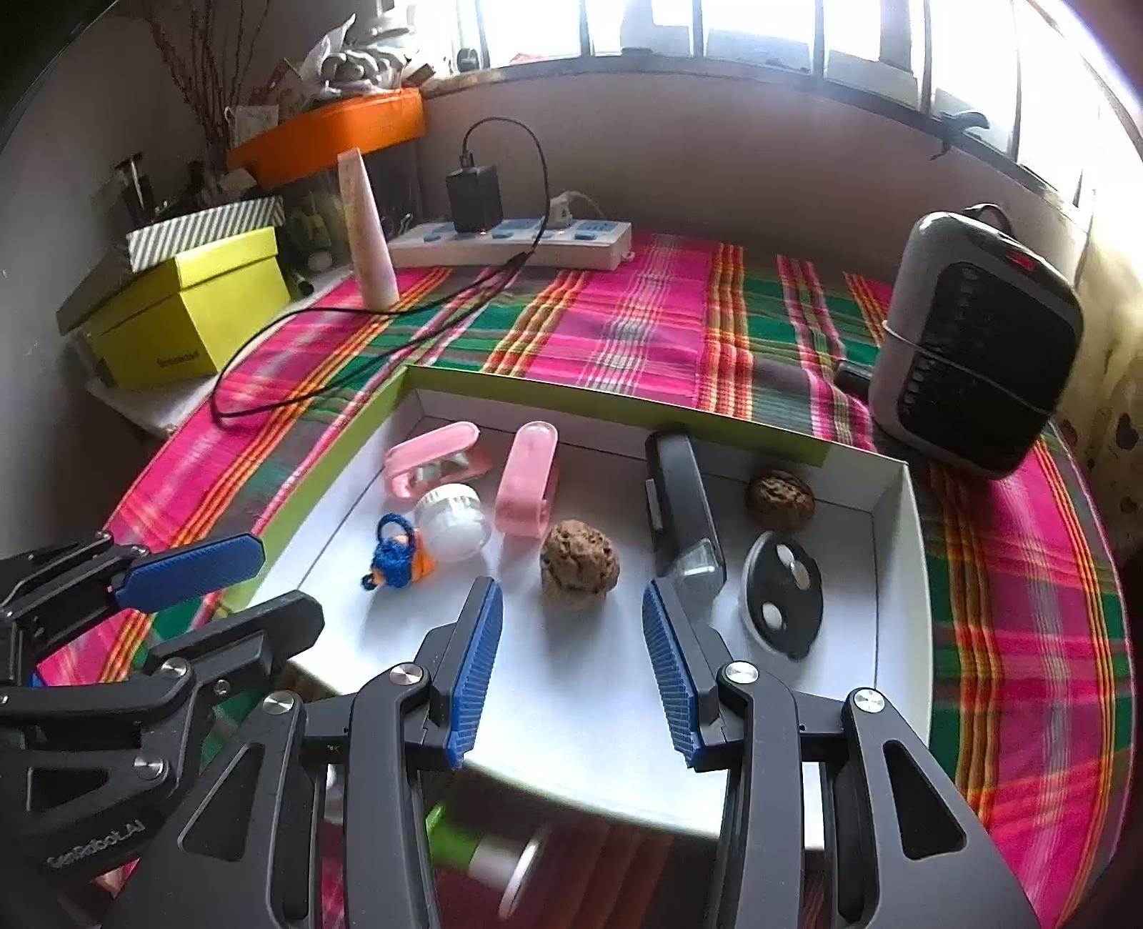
Q1. Find the depth of the walnut at x=577, y=556. (Unit: millimetres) Roughly is fine.
A1. ~139 millimeters.

Q2. Find the depth of the white tray at x=573, y=727. (Unit: millimetres) Roughly is fine.
A2. ~128 millimeters.

Q3. Find the depth of the power strip at x=589, y=243. (Unit: millimetres) Roughly is fine.
A3. ~339 millimeters.

Q4. Before I pick it up, is the walnut at x=577, y=556 wider than 68 millimeters?
A4. No.

Q5. Tell me how far it is between the white tray at x=573, y=727 and the walnut at x=577, y=556. (Unit: millimetres) Roughly is fine.
A5. ~58 millimeters.

